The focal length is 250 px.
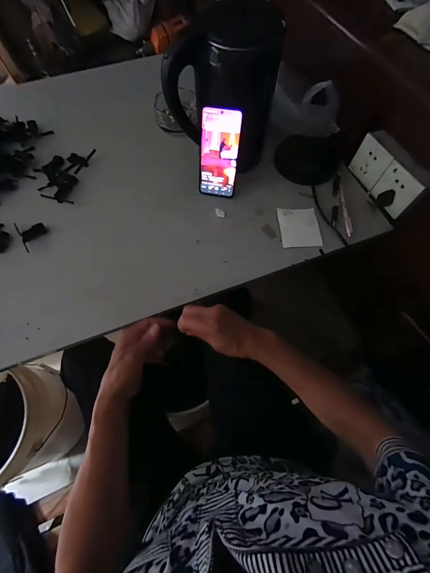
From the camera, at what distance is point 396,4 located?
1.505 ft

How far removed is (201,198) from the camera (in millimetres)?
557

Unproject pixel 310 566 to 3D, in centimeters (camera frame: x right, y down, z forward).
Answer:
(6.5, 19.0, 17.0)

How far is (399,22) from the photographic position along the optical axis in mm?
428

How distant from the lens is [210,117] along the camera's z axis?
0.455 m

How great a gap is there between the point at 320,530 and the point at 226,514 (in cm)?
9.0

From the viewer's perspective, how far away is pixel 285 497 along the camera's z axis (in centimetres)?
24.1

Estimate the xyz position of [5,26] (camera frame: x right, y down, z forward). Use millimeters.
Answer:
(-1129, -1403, 1355)

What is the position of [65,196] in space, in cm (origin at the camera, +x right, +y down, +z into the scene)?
(-33.5, -20.2, 56.1)

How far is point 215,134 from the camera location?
1.551ft

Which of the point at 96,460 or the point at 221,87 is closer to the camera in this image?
the point at 96,460

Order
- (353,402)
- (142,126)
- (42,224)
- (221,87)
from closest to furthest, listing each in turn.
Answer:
(353,402) → (221,87) → (42,224) → (142,126)

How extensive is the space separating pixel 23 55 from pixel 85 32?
41.2 cm

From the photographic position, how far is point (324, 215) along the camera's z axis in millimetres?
540

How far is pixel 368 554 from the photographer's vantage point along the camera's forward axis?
174mm

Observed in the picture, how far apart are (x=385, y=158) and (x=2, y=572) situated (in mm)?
1148

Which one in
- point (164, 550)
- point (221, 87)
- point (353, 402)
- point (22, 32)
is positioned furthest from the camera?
point (22, 32)

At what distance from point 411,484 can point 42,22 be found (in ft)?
7.485

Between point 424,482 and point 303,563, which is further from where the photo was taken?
point 424,482

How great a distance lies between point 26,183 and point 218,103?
45.7 centimetres

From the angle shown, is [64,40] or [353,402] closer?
[353,402]

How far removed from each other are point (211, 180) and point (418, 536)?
56.6 cm

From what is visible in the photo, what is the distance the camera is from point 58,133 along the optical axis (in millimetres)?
648
